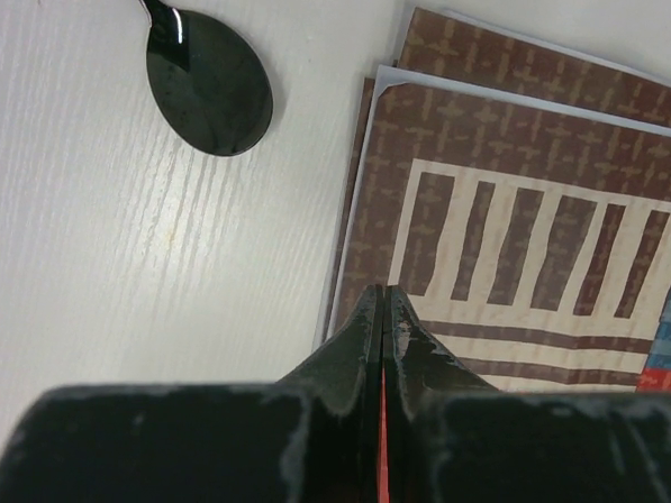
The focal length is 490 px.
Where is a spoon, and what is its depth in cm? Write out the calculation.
Position in the image: (209, 82)
Endpoints: (148, 68), (240, 37)
Apparent span = sqrt((240 - 148)**2 + (68 - 37)**2) = 97 px
Actual span ~ 3.5 cm
Depth = focal length * actual span / apparent span = 490 * 3.5 / 97 = 17.7 cm
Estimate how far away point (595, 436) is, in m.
0.031
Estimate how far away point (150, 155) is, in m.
0.185
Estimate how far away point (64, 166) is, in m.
0.182
